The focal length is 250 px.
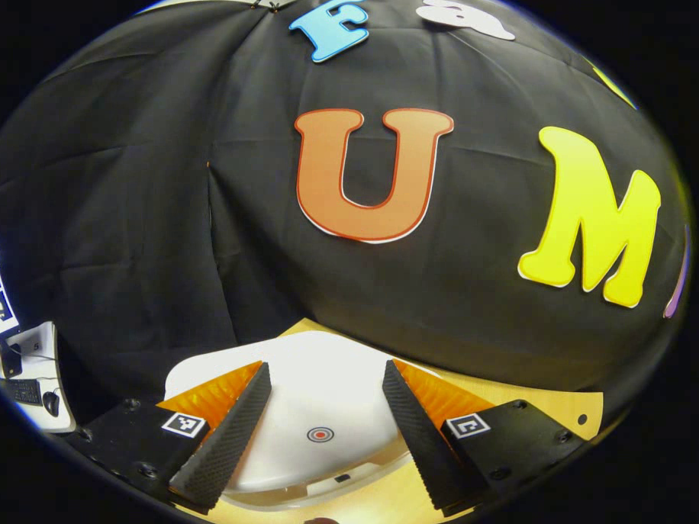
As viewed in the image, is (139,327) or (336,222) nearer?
(336,222)

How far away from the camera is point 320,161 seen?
0.423 metres

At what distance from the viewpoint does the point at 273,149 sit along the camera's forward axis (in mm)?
463

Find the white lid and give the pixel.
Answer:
(313, 398)

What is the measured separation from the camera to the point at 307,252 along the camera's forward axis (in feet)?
1.617

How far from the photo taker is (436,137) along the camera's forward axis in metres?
0.327

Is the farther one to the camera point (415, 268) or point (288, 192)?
point (288, 192)

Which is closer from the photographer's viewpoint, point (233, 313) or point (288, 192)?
point (288, 192)

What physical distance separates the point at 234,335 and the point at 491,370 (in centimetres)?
77.1

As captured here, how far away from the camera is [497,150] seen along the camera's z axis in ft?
0.942

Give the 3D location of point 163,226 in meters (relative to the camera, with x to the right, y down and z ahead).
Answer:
(-0.478, -0.109, 0.492)

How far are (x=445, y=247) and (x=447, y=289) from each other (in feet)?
0.264

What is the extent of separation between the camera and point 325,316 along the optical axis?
23.35 inches

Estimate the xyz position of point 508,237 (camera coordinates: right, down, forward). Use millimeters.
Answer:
(243, -43, 314)

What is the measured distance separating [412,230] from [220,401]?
0.363 m

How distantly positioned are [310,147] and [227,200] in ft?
0.891

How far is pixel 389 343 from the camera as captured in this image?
1.717 feet

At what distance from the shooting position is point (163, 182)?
454 millimetres
